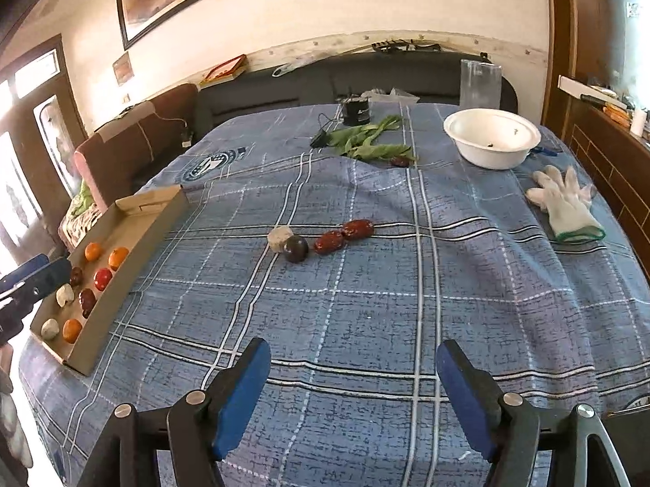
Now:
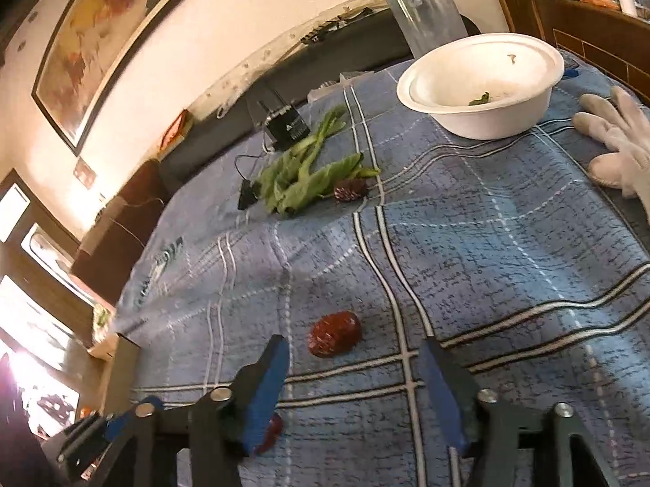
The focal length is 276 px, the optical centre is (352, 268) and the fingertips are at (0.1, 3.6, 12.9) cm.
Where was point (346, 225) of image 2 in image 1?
[401, 171]
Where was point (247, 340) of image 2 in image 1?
[319, 206]
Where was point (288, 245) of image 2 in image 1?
[361, 171]
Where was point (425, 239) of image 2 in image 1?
[439, 187]
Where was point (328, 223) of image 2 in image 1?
[389, 168]
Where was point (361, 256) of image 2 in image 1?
[405, 186]
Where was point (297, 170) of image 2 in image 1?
[363, 140]
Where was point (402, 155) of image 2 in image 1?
[432, 157]
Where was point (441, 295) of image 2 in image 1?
[440, 208]
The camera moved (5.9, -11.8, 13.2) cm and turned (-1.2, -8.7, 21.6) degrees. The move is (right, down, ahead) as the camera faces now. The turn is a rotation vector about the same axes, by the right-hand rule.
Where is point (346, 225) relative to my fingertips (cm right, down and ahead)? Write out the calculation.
Same point in image 1: (401, 171)
Lens distortion: too large to triangulate
Depth by eye ≈ 16.4 cm
Right of the camera = (x - centre x) * depth / focal length = (346 - 352) * 16.4 / 276 = -0.4 cm
Down from the camera = (y - centre y) * depth / focal length = (225 - 268) * 16.4 / 276 = -2.6 cm
From the fingertips = (right, down, depth) - fingertips = (-0.4, -2.6, 16.4) - (0.1, 3.6, 12.9) = (-0.5, -6.2, 3.5) cm
Between the fingers? no
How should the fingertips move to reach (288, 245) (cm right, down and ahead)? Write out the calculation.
Same point in image 1: (361, 171)
Lens distortion: too large to triangulate
Depth by eye ≈ 19.6 cm
Right of the camera ≈ -4.7 cm
Down from the camera ≈ -1.7 cm
From the fingertips = (right, down, depth) - fingertips = (-4.7, -1.7, 19.6) - (0.1, 3.6, 12.9) = (-4.8, -5.3, 6.7) cm
Between the fingers? no
